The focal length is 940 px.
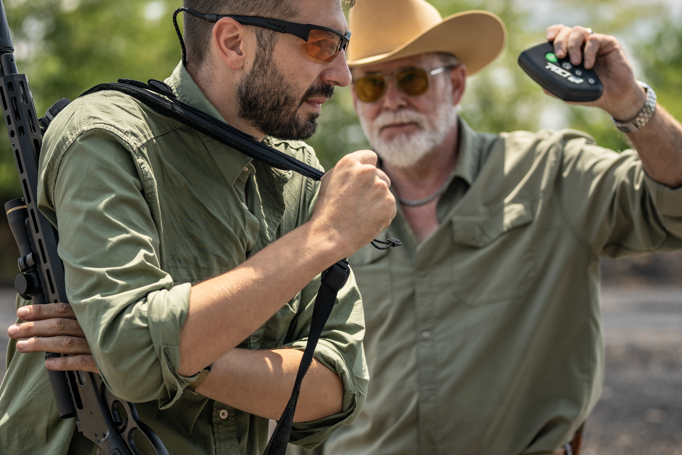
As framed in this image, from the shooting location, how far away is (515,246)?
124 inches

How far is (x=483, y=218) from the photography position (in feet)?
10.5

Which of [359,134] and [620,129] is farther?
[359,134]

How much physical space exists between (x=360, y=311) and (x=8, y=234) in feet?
74.9

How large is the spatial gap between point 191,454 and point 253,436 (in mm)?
152

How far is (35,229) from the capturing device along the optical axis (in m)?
1.71

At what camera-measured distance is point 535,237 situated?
315cm

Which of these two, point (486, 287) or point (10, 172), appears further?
point (10, 172)

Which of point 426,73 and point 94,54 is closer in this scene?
point 426,73

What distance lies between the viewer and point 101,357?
4.85 feet

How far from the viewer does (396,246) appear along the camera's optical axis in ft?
7.06

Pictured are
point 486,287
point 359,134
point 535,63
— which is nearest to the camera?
point 535,63

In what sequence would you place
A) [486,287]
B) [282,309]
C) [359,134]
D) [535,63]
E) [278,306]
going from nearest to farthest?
[278,306]
[282,309]
[535,63]
[486,287]
[359,134]

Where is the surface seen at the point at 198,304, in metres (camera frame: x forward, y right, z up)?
(1.47, -0.22, -0.12)

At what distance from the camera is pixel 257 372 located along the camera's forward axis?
1.67 m

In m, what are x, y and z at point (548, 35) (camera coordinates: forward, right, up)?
(2.76, 0.62, 0.57)

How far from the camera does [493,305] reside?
3.10 meters

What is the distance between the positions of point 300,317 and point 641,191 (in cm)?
154

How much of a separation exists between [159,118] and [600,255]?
1964 millimetres

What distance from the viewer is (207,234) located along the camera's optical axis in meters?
1.73

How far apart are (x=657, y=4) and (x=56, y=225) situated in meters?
27.2

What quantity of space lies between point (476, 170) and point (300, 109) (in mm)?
1671

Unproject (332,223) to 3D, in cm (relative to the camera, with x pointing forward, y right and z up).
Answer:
(159, -1, 1)
